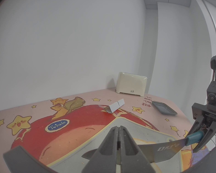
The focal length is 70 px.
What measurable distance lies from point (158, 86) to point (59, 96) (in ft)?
4.54

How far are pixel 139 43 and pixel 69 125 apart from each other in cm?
131.7

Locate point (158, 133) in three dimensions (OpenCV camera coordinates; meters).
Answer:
(0.140, 0.135, 0.150)

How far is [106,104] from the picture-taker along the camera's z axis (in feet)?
1.06

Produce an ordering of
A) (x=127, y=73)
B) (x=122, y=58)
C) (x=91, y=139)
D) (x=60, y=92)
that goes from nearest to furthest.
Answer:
1. (x=91, y=139)
2. (x=60, y=92)
3. (x=127, y=73)
4. (x=122, y=58)

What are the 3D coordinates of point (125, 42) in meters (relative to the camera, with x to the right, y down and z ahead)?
(0.172, -0.460, 0.679)

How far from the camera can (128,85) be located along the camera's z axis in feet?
1.71

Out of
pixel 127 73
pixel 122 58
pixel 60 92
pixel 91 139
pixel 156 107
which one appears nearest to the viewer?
pixel 91 139

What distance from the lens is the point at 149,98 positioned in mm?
514

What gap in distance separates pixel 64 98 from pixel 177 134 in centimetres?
46.3

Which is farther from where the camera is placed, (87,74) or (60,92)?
(87,74)

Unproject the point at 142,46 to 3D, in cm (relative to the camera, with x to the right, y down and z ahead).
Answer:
(62.1, -76.6, 116.0)

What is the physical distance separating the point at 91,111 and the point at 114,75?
18.75 inches

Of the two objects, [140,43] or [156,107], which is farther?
[140,43]

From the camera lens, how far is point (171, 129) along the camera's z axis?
16.5 centimetres

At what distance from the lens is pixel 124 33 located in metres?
0.61

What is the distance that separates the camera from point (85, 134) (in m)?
0.14

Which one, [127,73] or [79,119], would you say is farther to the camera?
[127,73]

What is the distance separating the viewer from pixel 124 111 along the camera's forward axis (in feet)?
0.90

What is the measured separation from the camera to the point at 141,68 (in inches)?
48.52

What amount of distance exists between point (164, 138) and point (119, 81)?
1.449 ft

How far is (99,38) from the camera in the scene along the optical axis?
1.353 feet

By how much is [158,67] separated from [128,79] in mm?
962
